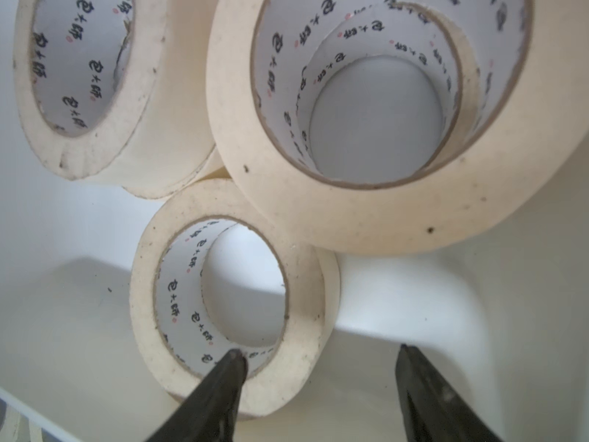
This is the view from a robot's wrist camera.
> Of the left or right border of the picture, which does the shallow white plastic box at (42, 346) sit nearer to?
left
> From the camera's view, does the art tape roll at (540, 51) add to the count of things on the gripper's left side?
no
